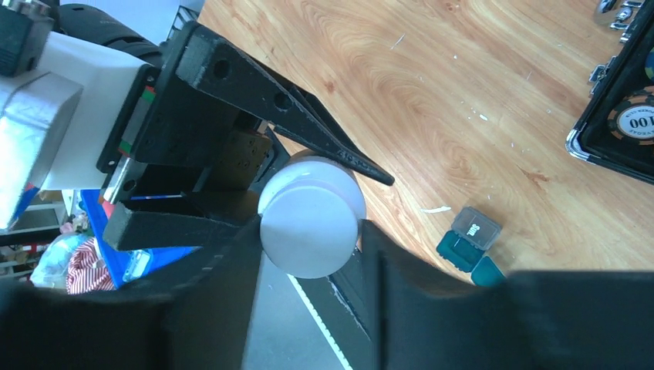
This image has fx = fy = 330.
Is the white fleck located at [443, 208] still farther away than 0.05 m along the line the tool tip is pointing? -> Yes
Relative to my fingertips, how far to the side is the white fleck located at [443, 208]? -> Right by 0.134 m
